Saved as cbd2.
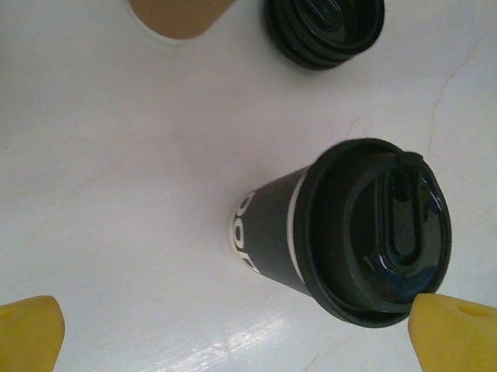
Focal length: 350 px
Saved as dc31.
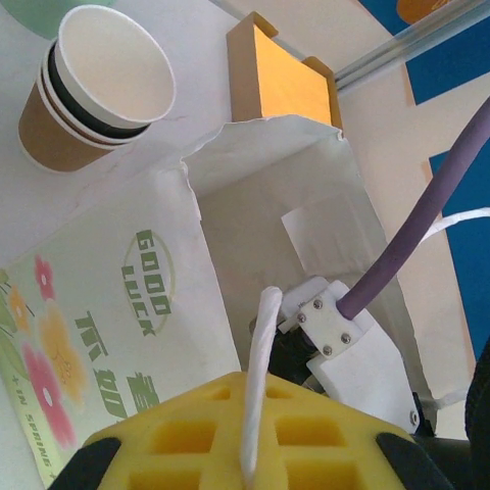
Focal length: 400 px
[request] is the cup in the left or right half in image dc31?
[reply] Left
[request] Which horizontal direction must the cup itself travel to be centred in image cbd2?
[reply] Left
